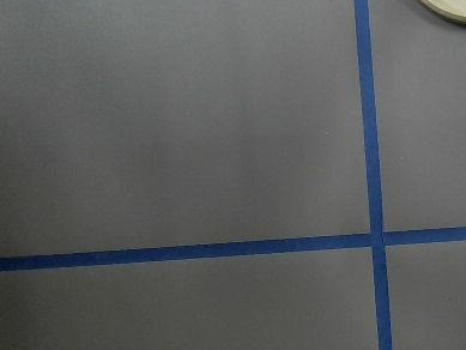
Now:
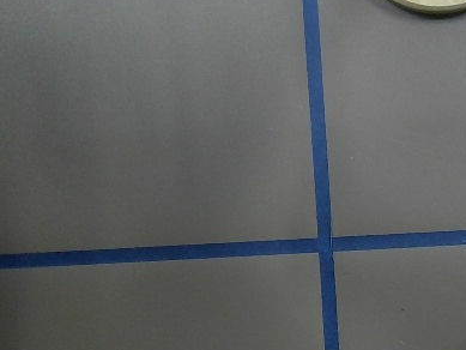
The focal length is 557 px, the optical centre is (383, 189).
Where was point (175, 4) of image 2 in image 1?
[238, 19]
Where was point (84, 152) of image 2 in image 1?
[154, 157]
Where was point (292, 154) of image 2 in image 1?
[347, 155]
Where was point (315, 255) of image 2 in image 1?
[368, 249]
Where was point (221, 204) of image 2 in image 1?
[280, 203]
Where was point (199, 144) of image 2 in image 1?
[260, 148]
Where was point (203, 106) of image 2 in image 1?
[263, 112]
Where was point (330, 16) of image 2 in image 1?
[380, 28]
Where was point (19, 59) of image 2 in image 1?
[94, 71]
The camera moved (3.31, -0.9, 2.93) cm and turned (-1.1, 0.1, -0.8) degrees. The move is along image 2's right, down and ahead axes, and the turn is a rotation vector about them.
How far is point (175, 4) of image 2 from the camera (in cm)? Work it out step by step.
Match in image 1: (238, 19)
Lens distortion: small
Corrected for the turn = (238, 19) rotated by (1.1, -0.1, 0.8) degrees = (239, 5)
Parallax in x = 239 - 175 = 64 px
Pixels from centre = 239 - 383 = -144 px
Depth = (focal length * move right - pixels from centre * move ahead) / parallax = (557 * 3.31 - (-144) * 2.93) / 64 = (1843.67 - (-421.92)) / 64 = 2265.59 / 64 = 35.4 cm
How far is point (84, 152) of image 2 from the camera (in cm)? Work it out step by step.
Match in image 1: (154, 157)
Lens distortion: small
Corrected for the turn = (154, 157) rotated by (1.1, -0.1, 0.8) degrees = (153, 143)
Parallax in x = 153 - 84 = 69 px
Pixels from centre = 153 - 383 = -230 px
Depth = (focal length * move right - pixels from centre * move ahead) / parallax = (557 * 3.31 - (-230) * 2.93) / 69 = (1843.67 - (-673.9)) / 69 = 2517.57 / 69 = 36.5 cm
